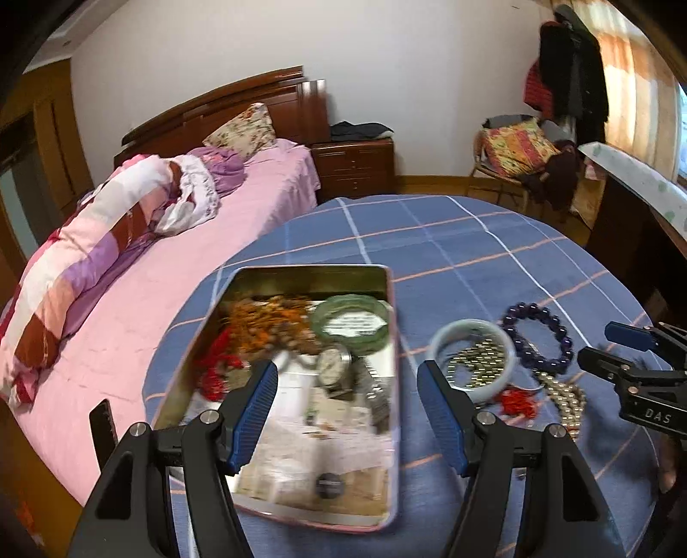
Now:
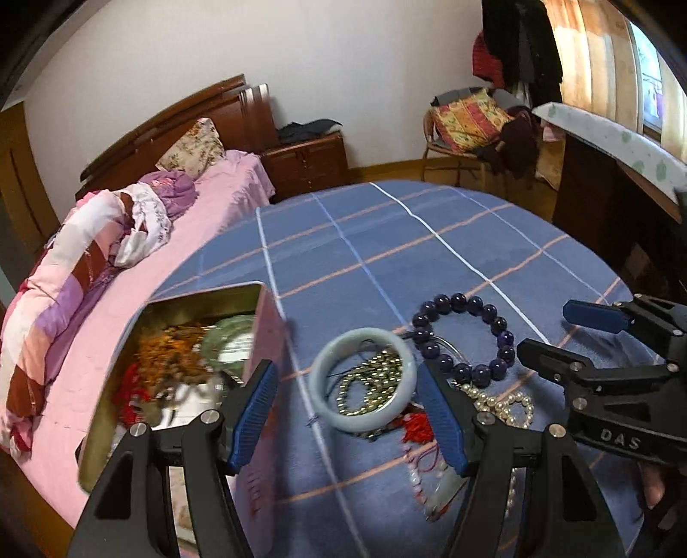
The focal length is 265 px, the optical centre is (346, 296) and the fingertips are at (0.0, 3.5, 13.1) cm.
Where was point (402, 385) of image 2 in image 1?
[506, 367]
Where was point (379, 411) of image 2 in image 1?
[486, 387]
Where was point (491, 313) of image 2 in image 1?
[556, 322]
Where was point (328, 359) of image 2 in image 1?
[441, 342]
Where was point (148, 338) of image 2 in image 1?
[239, 304]
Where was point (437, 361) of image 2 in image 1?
[522, 353]
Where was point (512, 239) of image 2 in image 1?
[567, 267]
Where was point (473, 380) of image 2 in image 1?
[547, 370]
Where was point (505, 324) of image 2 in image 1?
[565, 332]
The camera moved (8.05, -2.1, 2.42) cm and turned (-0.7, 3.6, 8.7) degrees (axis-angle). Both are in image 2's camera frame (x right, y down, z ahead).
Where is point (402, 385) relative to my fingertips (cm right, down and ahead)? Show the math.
Same point in image 1: (506, 367)
Lens distortion: too large to triangulate
Depth by eye ≈ 14.4 cm
Right of the camera ≈ 3.2 cm
Down from the camera ≈ 5.1 cm
Offset = (right, down, depth) - fingertips = (3.2, 5.1, 14.4) - (0.0, 3.5, 13.1) = (3.2, 1.6, 1.3) cm
Between the fingers? no
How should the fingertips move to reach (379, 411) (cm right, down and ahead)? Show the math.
Same point in image 1: (486, 387)
Lens distortion: too large to triangulate
Depth by eye ≈ 14.1 cm
Right of the camera ≈ 1.9 cm
Down from the camera ≈ 6.6 cm
Offset = (right, down, depth) - fingertips = (1.9, 6.6, 14.1) - (0.0, 3.5, 13.1) = (1.9, 3.1, 1.0) cm
Between the fingers? no
